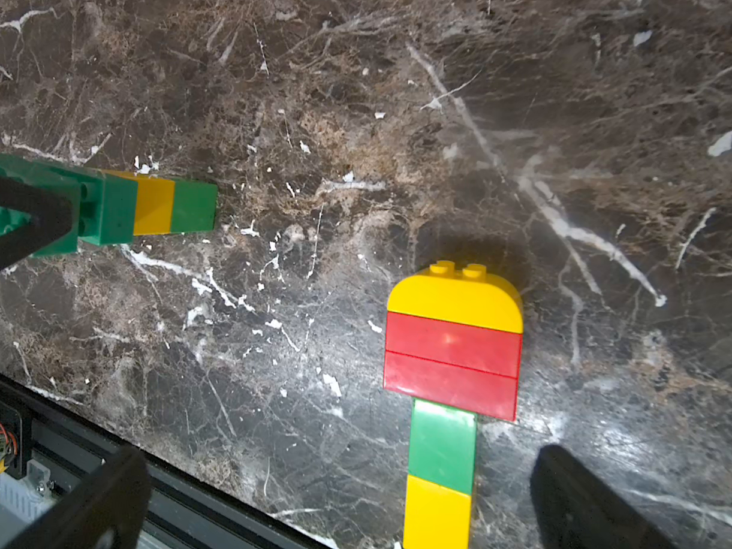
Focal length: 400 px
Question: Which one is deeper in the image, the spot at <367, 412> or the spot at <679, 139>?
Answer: That would be the spot at <367, 412>.

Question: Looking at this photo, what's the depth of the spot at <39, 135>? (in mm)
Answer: About 350 millimeters from the camera.

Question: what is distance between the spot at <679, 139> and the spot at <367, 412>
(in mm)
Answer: Somewhere around 206 millimeters.

